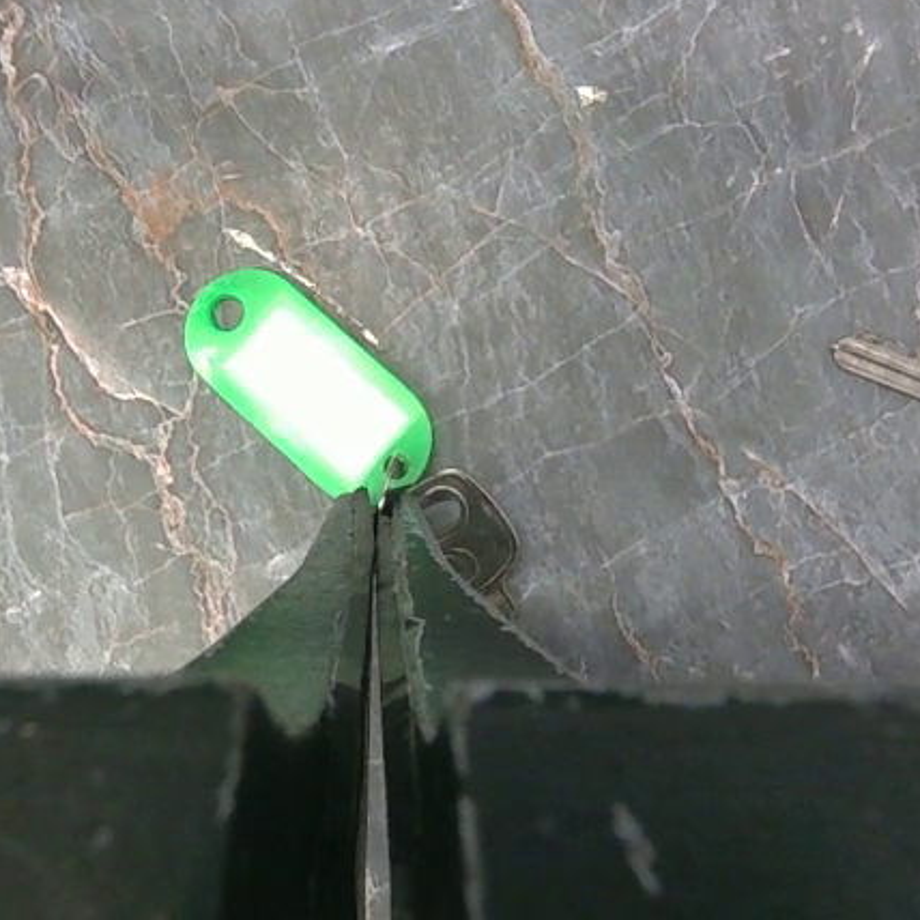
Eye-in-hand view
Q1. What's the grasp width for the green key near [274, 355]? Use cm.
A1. That'd be about 2.2 cm.

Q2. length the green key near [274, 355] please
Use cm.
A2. Around 4.8 cm, longest side.

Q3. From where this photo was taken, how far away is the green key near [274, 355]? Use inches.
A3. Looks like 6.1 in.

